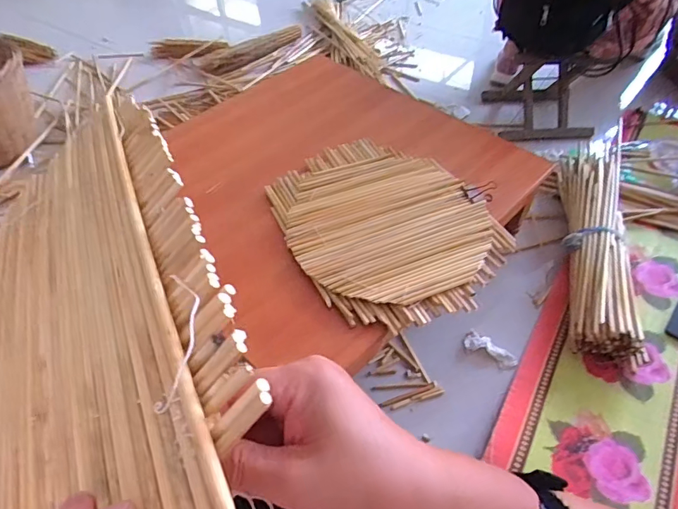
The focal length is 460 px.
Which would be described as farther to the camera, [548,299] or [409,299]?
[548,299]

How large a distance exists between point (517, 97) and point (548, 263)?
588 millimetres

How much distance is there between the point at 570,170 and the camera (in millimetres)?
1065

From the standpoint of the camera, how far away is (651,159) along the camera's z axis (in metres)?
1.113

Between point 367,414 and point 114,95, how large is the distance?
1.672 m

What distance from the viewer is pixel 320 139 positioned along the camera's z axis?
990 mm

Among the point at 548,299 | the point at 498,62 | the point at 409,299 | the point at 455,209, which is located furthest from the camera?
the point at 498,62

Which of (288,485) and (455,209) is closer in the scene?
(288,485)

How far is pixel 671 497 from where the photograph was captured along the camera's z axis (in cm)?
69.6

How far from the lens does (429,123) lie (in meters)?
0.959

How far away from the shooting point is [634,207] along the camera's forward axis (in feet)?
3.459

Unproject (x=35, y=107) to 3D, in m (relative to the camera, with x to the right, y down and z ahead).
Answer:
(-0.981, -0.474, 1.543)

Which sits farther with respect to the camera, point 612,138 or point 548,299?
point 612,138

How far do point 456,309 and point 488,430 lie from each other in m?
0.259

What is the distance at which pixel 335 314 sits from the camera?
0.711m

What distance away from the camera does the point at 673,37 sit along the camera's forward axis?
135.1cm

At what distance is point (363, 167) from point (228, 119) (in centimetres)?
40.7

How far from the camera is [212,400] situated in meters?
0.199

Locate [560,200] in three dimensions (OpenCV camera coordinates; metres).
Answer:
(0.524, -0.128, 1.074)

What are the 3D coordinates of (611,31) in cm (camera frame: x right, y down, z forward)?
(59.3, -48.5, 99.3)

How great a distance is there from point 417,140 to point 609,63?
1.555ft

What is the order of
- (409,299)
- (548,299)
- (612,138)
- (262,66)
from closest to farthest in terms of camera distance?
(409,299), (548,299), (612,138), (262,66)

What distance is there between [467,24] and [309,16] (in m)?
0.638
